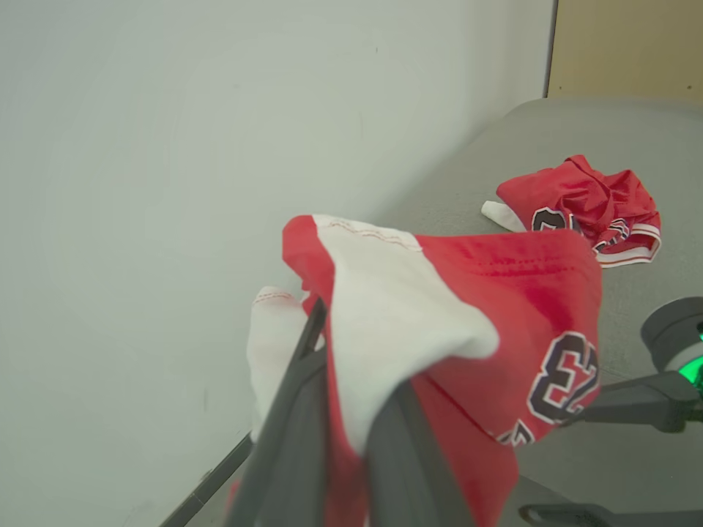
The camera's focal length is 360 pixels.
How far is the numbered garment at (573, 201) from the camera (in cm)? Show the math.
Physical size ≈ 17.8 cm
Edge pixels: (513, 178), (660, 235)
Apparent size = √((660 - 513)² + (235 - 178)²) = 158 px
Depth = focal length × physical size / apparent size = 360 × 17.8 / 158 = 40.6 cm
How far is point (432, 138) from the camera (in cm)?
91.4
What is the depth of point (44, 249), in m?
0.351
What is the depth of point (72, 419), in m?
0.409
